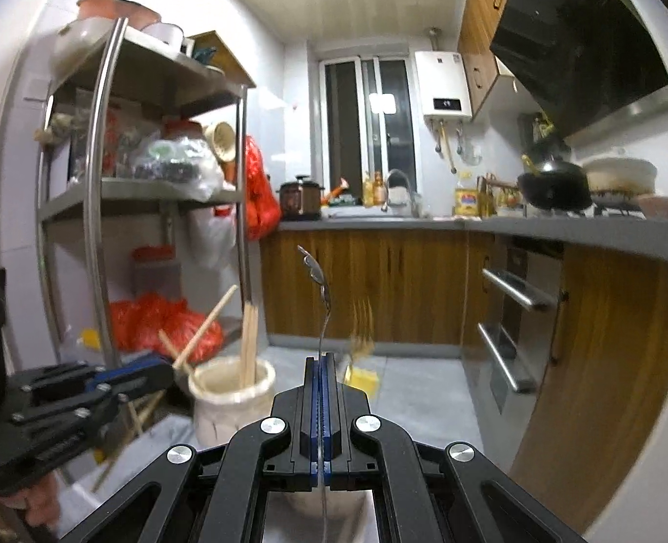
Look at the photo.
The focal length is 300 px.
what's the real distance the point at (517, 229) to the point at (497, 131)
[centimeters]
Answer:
140.0 centimeters
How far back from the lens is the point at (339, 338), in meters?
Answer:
1.783 meters
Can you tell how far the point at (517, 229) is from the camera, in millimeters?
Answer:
691 millimeters
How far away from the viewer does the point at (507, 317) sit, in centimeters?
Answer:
82.4 centimeters
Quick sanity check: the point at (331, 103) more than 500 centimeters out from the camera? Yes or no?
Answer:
no
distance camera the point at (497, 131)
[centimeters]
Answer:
164.2 centimeters
